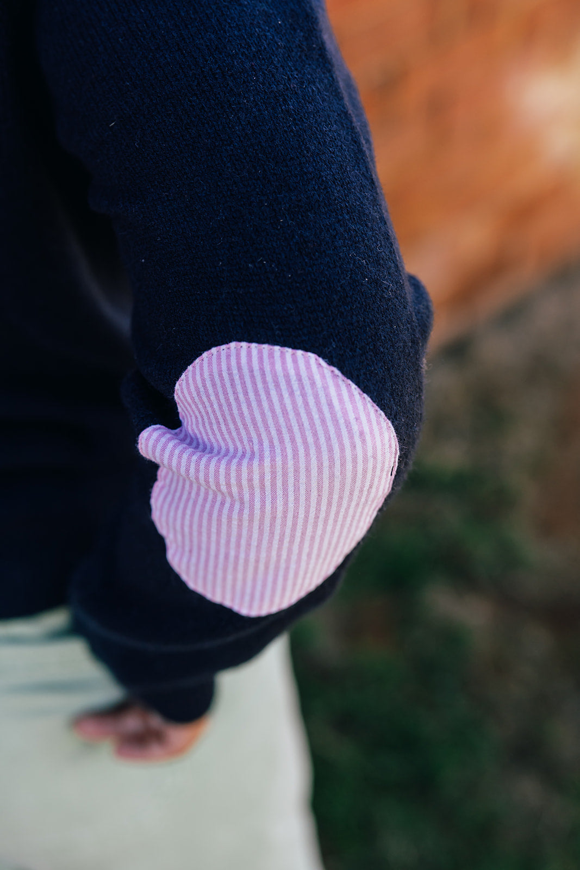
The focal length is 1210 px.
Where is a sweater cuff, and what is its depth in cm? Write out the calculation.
Pixel: (179, 700)
Endpoints: (134, 697), (212, 698)
Span in the image = sqrt((212 - 134)**2 + (698 - 697)**2) = 78 px
Actual span ~ 5.5 cm
Distance = focal length * actual span / span in the image = 1210 * 5.5 / 78 = 85.3 cm
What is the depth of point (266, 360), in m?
0.63
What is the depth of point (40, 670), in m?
0.87
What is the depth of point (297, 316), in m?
0.62
